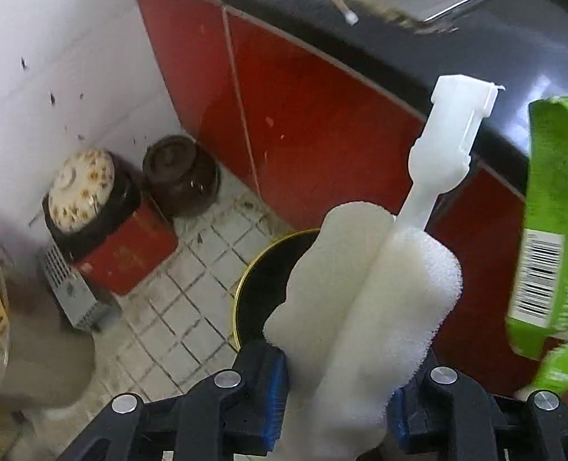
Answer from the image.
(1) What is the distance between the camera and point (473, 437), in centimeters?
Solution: 5.1 cm.
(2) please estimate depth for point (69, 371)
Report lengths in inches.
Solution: 29.5 in.
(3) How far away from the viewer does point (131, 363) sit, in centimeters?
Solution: 86.7 cm.
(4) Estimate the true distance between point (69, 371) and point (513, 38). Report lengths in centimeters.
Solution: 112.8 cm.
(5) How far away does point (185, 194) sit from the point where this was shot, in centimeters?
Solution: 91.7 cm.
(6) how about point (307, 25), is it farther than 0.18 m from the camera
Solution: Yes.
